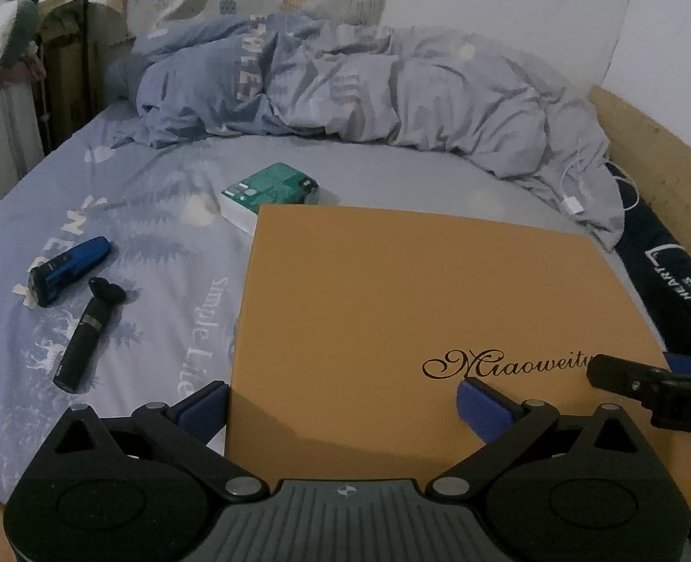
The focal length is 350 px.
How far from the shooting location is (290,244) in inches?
7.45

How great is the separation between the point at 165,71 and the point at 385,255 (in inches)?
35.05

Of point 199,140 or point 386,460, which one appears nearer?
point 386,460

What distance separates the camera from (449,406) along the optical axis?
137 mm

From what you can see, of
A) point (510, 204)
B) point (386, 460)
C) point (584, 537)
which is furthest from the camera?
point (510, 204)

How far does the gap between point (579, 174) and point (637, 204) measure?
8.26 inches

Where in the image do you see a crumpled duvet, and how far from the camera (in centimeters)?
[363, 88], 75.3 centimeters

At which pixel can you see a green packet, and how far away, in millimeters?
(269, 191), 503 millimeters

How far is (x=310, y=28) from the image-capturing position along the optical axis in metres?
0.932

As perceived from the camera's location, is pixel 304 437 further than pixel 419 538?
Yes

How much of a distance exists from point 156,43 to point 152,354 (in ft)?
3.451

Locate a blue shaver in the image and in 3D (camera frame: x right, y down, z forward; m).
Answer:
(68, 271), at (-0.376, -0.019, 0.365)

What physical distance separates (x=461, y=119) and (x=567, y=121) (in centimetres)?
42.5

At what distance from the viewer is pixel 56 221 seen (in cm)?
45.5

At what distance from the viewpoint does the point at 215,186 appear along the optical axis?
57.4 cm

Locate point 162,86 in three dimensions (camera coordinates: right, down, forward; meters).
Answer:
(-0.459, -0.495, 0.693)

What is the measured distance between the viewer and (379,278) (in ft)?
0.586

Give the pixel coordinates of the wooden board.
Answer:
[657, 135]

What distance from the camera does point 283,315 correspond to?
156 mm

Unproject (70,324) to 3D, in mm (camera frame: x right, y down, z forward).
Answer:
(-345, 48, 337)

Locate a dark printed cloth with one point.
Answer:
(667, 285)

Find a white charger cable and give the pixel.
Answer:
(573, 206)

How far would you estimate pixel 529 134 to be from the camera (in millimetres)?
805
